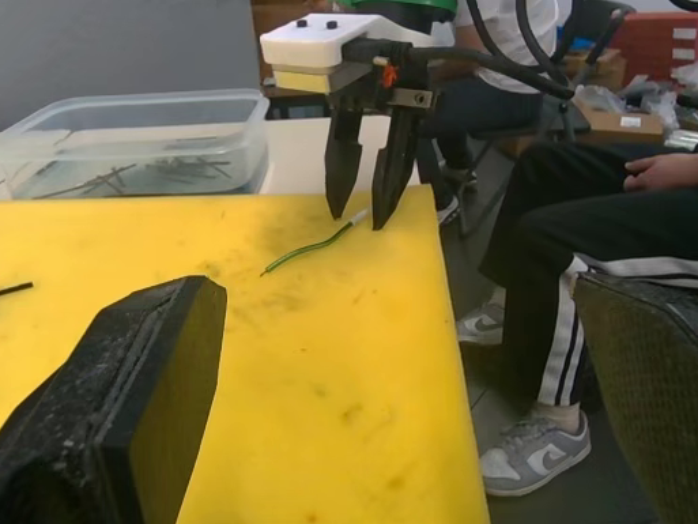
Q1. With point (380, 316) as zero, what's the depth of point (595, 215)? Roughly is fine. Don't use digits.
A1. Sixty-five centimetres.

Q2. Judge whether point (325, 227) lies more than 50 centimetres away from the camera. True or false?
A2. False.

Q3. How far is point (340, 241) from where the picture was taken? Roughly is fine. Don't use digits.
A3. Thirty-three centimetres.

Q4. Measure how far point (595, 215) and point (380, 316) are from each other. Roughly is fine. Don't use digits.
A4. Seventy-seven centimetres.

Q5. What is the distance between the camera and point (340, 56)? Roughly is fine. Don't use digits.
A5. Twenty-five centimetres.

